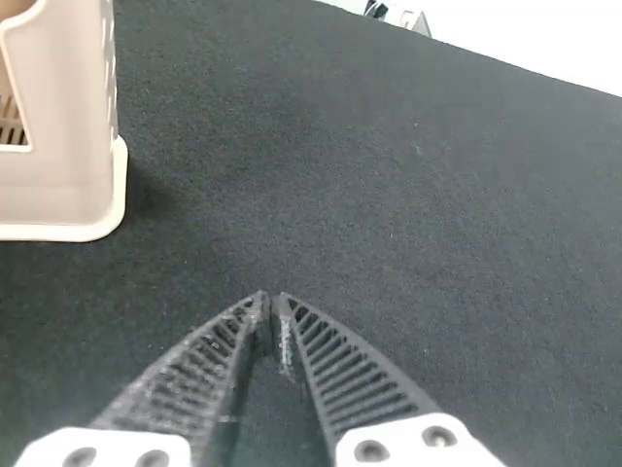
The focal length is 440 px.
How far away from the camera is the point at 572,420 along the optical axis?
0.22m

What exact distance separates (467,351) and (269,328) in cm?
13.5

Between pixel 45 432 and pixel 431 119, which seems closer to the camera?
pixel 45 432

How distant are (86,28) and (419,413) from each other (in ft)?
0.44

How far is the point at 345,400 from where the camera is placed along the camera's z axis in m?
0.09

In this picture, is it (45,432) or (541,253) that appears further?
(541,253)

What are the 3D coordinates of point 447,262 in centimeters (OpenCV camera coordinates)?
(8.0, 1.9, 24.9)

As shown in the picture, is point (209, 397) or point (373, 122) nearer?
point (209, 397)

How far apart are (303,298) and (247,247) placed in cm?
3.8

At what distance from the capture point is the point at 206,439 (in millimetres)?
80

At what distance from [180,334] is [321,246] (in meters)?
0.08

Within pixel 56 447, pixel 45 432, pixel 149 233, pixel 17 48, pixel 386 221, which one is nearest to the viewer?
pixel 56 447

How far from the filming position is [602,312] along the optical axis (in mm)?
261

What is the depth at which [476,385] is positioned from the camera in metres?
0.21

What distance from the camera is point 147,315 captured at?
0.617 feet

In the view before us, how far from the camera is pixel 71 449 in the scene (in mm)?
73

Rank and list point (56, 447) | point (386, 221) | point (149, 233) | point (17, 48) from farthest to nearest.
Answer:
1. point (386, 221)
2. point (149, 233)
3. point (17, 48)
4. point (56, 447)

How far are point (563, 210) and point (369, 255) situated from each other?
0.16 metres

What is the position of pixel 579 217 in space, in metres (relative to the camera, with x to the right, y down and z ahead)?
(0.190, -0.007, 0.307)

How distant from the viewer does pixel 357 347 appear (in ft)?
0.34

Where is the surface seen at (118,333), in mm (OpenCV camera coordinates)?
(-76, 43, 181)

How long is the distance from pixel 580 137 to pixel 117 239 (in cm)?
36.4

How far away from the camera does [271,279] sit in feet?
0.70
